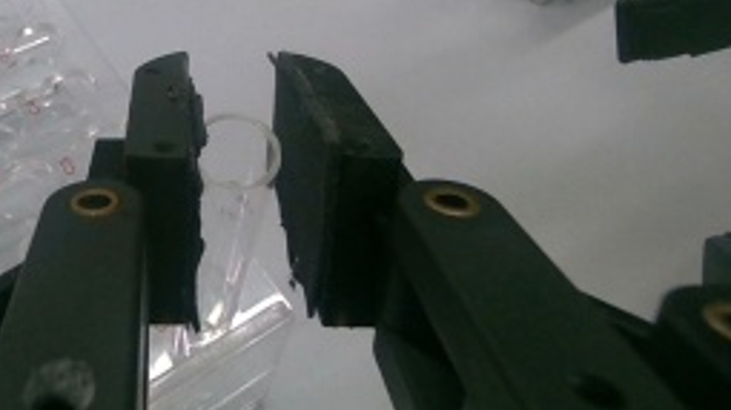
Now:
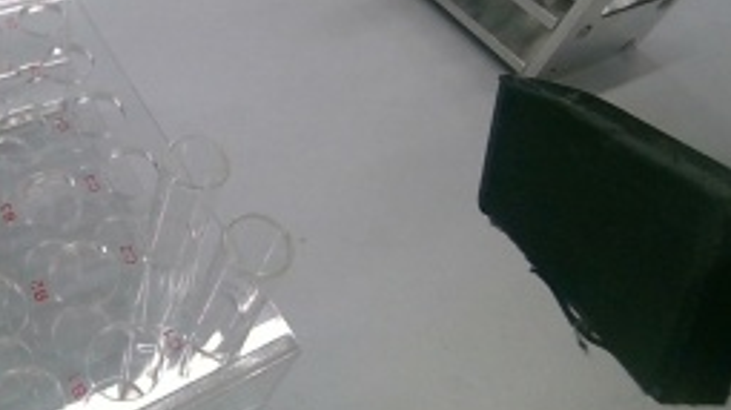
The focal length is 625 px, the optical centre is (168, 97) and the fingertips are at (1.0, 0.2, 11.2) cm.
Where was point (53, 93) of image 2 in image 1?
[25, 77]
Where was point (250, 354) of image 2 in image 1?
[243, 325]
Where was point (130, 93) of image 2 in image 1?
[104, 66]
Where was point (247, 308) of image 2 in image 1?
[235, 279]
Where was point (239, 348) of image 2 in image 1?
[230, 320]
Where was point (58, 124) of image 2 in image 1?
[31, 109]
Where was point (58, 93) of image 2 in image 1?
[31, 76]
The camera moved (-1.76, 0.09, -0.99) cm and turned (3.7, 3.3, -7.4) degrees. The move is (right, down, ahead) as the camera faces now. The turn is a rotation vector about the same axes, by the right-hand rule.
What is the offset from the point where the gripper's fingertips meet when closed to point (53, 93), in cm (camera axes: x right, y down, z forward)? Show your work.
In image 1: (25, 77)
Lens distortion: small
Corrected for the turn = (25, 77) rotated by (-3.7, -3.3, 7.4) degrees = (-12, 96)
Shift in x = -12 - 53 = -65 px
Pixels from centre = -12 - 168 = -180 px
Depth = (focal length * move right - pixels from centre * move ahead) / shift = (625 * (-1.76) - (-180) * (-0.99)) / (-65) = (-1100 - 178.2) / (-65) = -1278.2 / (-65) = 19.7 cm
Right of the camera = (x - centre x) * depth / focal length = (53 - 168) * 19.7 / 625 = -3.6 cm
Down from the camera = (y - centre y) * depth / focal length = (93 - 97) * 19.7 / 625 = -0.1 cm
From the fingertips = (right, down, depth) - fingertips = (-3.6, -0.1, 19.7) - (1.0, 0.2, 11.2) = (-4.6, -0.3, 8.5) cm
Between the fingers? no
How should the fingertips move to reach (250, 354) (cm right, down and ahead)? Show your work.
In image 1: (243, 325)
Lens distortion: small
Corrected for the turn = (243, 325) rotated by (-3.7, -3.3, 7.4) degrees = (175, 376)
Shift in x = 175 - 250 = -75 px
Pixels from centre = 175 - 168 = 7 px
Depth = (focal length * move right - pixels from centre * move ahead) / shift = (625 * (-1.76) - 7 * (-0.99)) / (-75) = (-1100 - (-6.93)) / (-75) = -1093.07 / (-75) = 14.6 cm
Right of the camera = (x - centre x) * depth / focal length = (250 - 168) * 14.6 / 625 = 1.9 cm
Down from the camera = (y - centre y) * depth / focal length = (354 - 97) * 14.6 / 625 = 6.0 cm
From the fingertips = (right, down, depth) - fingertips = (1.9, 6.0, 14.6) - (1.0, 0.2, 11.2) = (0.9, 5.8, 3.4) cm
Between the fingers? no
